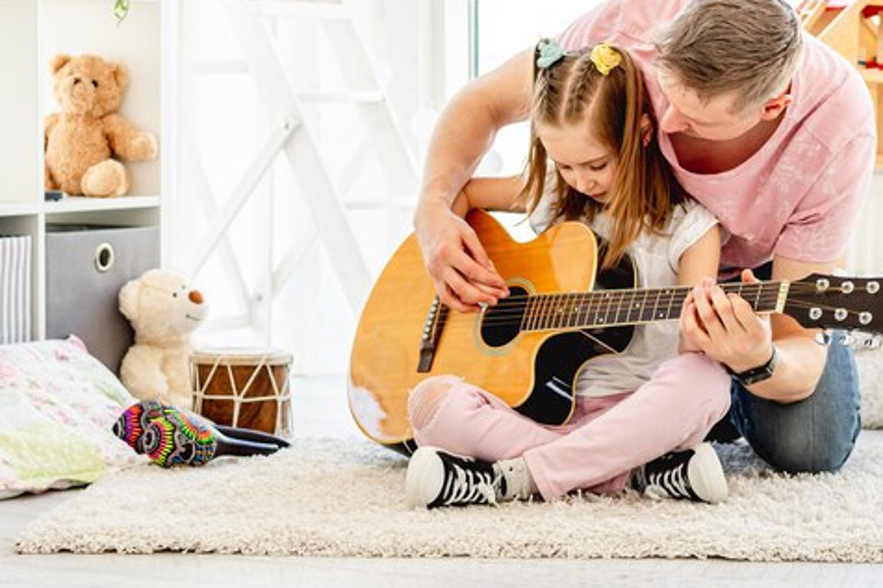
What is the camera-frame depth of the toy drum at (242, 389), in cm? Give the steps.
Edge pixels: (193, 394), (291, 394)
Physical size parallel to the image plane ≈ 15.7 cm
Size in the image = 291 − 193 = 98 px
Focal length ≈ 1700 px
Depth = focal length × physical size ÷ size in the image = 1700 × 15.7 ÷ 98 = 272.3 cm
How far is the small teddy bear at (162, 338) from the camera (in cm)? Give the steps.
Edge pixels: (162, 268), (163, 403)
Physical size parallel to the image plane ≈ 23.6 cm
Size in the image = √((163 − 162)² + (403 − 268)²) = 135 px
Depth = focal length × physical size ÷ size in the image = 1700 × 23.6 ÷ 135 = 297.2 cm
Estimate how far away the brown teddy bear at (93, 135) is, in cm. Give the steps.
Edge pixels: (97, 55), (97, 198)
Physical size parallel to the image plane ≈ 25.6 cm
Size in the image = 198 − 55 = 143 px
Depth = focal length × physical size ÷ size in the image = 1700 × 25.6 ÷ 143 = 304.3 cm
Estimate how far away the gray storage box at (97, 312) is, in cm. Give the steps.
Edge pixels: (115, 225), (115, 373)
Physical size parallel to the image plane ≈ 25.7 cm
Size in the image = 373 − 225 = 148 px
Depth = focal length × physical size ÷ size in the image = 1700 × 25.7 ÷ 148 = 295.2 cm
